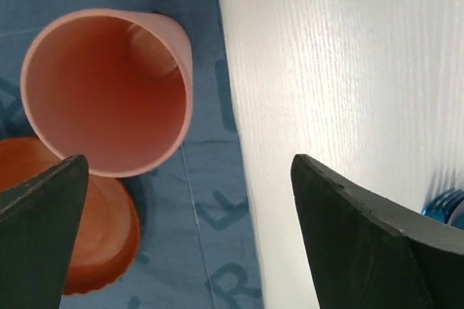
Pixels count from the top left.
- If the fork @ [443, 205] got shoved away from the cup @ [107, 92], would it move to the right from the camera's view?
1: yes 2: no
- 1: yes
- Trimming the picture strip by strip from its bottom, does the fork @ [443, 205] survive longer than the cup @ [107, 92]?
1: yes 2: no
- 2: no
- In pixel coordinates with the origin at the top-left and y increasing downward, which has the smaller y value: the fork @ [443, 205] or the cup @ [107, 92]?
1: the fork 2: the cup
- 2: the cup
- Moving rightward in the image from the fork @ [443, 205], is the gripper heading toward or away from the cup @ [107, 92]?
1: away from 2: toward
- 1: away from
